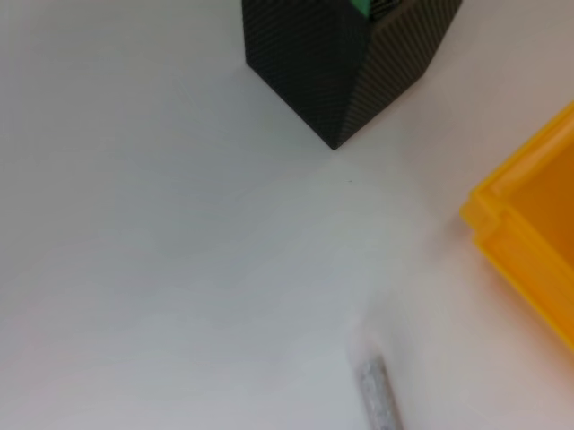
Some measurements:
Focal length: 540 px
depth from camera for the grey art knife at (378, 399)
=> About 24.7 cm
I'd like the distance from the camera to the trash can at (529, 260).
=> About 22.2 cm
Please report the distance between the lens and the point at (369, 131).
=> About 29.2 cm
